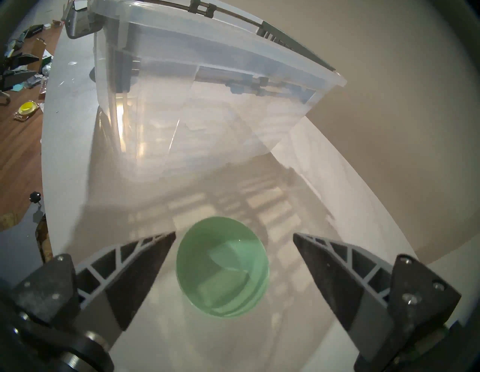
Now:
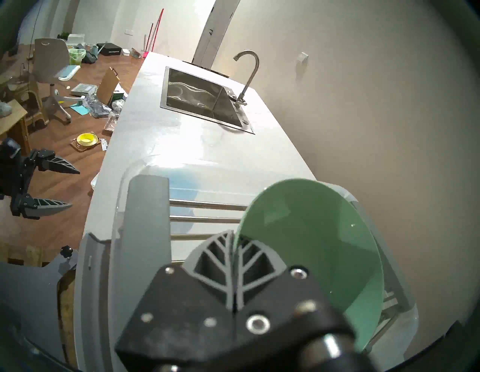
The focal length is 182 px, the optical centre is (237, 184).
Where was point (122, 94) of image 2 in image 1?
[50, 58]
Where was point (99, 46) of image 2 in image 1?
[25, 32]
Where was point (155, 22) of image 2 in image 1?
out of view
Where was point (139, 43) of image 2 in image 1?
[59, 13]
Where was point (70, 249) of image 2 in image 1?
[38, 195]
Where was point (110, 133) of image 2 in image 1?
[46, 95]
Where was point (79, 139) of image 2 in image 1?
[20, 111]
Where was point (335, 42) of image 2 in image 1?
out of view
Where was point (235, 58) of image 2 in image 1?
out of view
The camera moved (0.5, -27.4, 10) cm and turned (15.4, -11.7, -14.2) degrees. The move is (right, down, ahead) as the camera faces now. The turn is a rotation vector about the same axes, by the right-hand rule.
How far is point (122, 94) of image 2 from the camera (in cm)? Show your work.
Same point in image 1: (50, 58)
Lens distortion: too large to triangulate
Depth ≈ 185.0 cm
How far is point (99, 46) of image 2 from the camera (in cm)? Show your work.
Same point in image 1: (25, 32)
Lens distortion: too large to triangulate
Depth ≈ 262.6 cm
